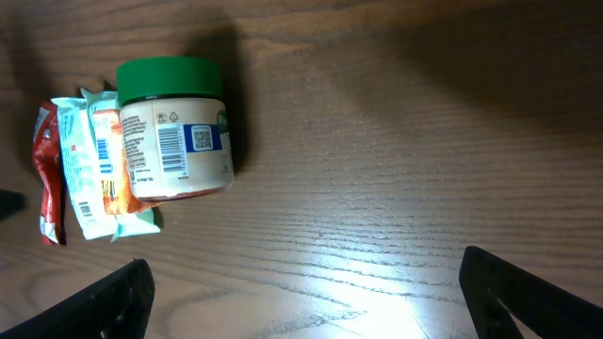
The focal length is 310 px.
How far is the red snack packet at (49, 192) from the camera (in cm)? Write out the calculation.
Actual size ~ 14.1 cm
Endpoints: (43, 103), (53, 243)
Apparent size = sqrt((53 - 43)**2 + (243 - 103)**2) = 140 px
Depth = focal length * actual size / apparent size = 310 * 14.1 / 140 = 31.2 cm
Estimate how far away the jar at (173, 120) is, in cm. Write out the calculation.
Actual size ~ 8.4 cm
Endpoints: (164, 56), (185, 197)
Apparent size = sqrt((185 - 164)**2 + (197 - 56)**2) = 143 px
Depth = focal length * actual size / apparent size = 310 * 8.4 / 143 = 18.2 cm
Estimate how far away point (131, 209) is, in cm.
21.6
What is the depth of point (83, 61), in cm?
28.3
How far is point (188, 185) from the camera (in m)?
0.18
